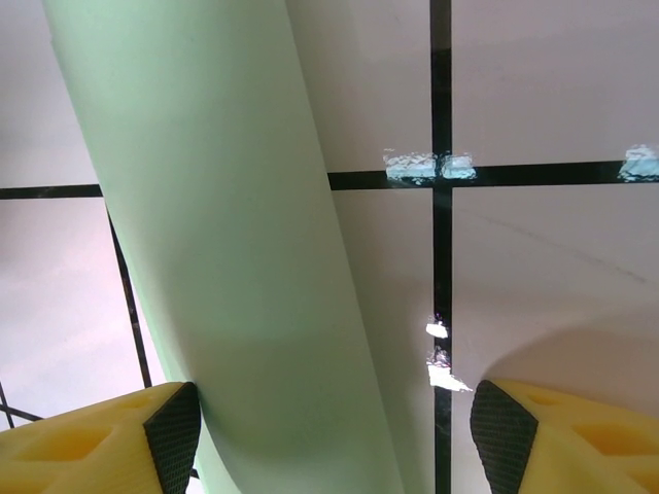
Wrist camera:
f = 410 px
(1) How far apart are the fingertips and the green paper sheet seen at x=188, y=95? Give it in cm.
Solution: Around 7.4 cm
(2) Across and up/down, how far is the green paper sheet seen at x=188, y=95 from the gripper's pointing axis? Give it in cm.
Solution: 3.1 cm to the left / 6.4 cm up
